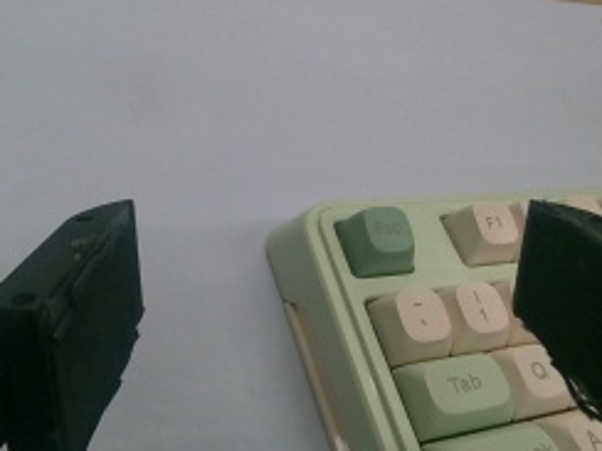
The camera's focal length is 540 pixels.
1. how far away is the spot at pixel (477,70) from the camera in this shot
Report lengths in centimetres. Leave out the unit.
31.9
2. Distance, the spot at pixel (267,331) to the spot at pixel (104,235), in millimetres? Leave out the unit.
92
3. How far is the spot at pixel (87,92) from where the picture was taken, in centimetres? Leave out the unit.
22.2
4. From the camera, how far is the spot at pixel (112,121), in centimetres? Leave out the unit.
21.4
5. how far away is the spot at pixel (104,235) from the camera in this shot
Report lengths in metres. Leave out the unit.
0.082
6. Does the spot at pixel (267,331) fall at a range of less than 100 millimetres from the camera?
No.
